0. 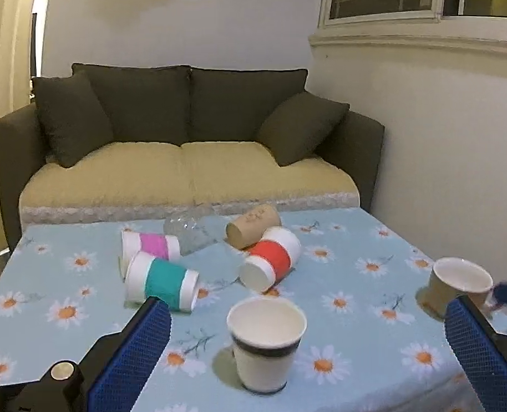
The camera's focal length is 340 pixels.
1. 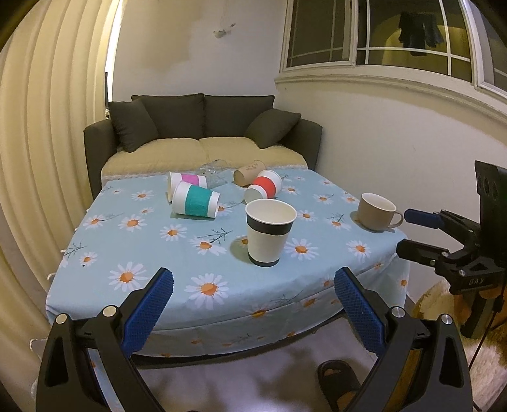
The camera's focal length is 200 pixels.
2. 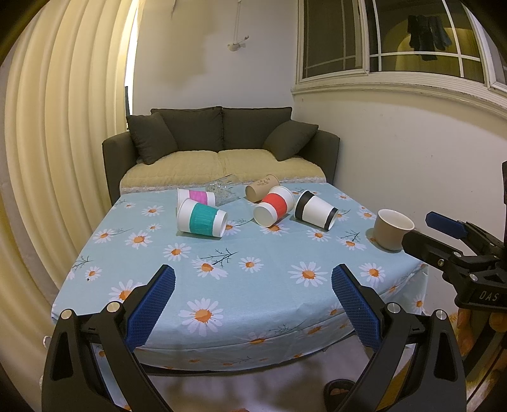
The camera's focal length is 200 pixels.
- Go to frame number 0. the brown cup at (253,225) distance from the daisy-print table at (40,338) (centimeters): 39.9
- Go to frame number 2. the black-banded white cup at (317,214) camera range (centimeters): 42.9
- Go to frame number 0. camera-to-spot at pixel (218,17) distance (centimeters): 145.1
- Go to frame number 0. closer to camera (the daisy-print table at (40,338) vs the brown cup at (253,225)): daisy-print table
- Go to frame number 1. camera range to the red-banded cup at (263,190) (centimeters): 45.9
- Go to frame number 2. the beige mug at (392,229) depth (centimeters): 33.7
